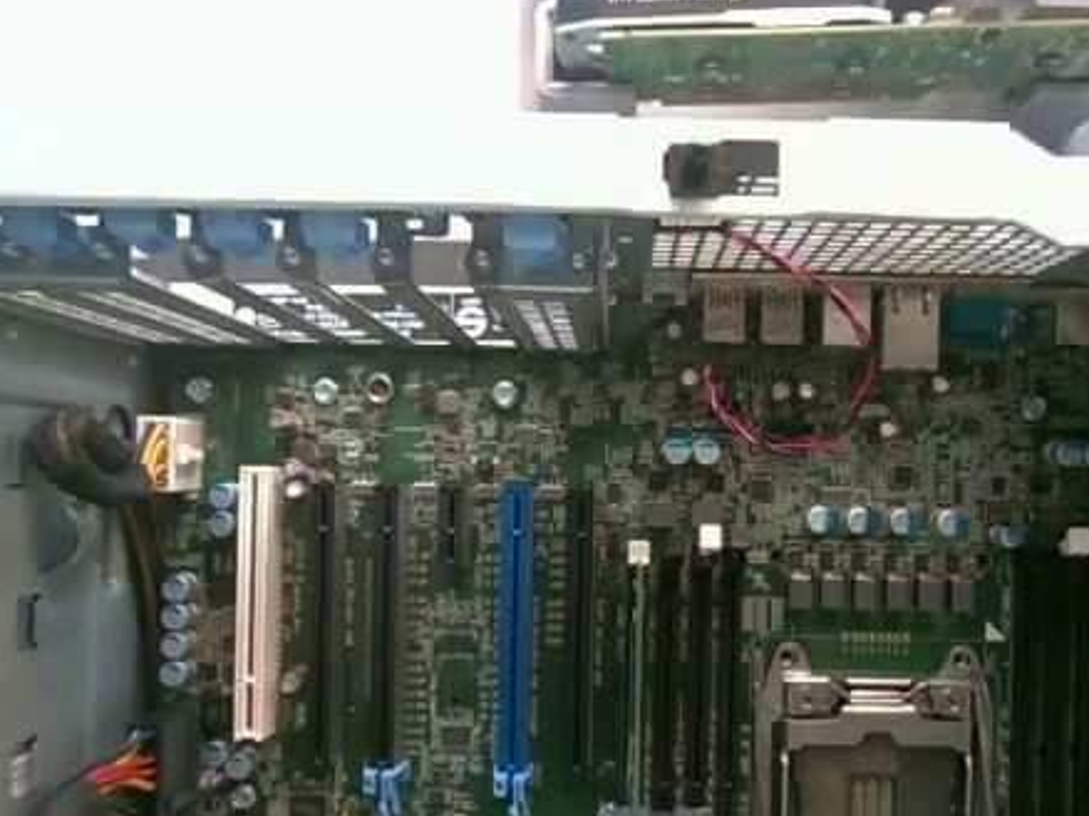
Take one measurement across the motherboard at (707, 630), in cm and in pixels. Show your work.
Physical span ≈ 27.5 cm
Edges: (161, 679), (1014, 603)
Span in the image = √((1014 - 161)² + (679 - 603)²) = 856 px
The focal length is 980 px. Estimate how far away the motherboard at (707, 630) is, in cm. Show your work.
Distance from the camera = focal length × physical span / span in the image = 980 × 27.5 / 856 = 31.5 cm
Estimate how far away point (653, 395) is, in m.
0.32
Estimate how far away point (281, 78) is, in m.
0.33
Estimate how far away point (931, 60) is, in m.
0.27
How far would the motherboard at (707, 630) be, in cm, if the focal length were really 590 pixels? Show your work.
Distance from the camera = focal length × physical span / span in the image = 590 × 27.5 / 856 = 19.0 cm
